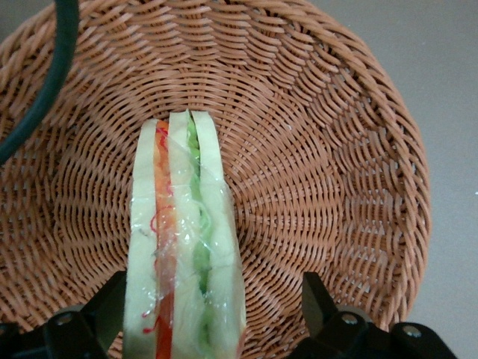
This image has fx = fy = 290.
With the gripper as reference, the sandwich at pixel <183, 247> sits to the left.
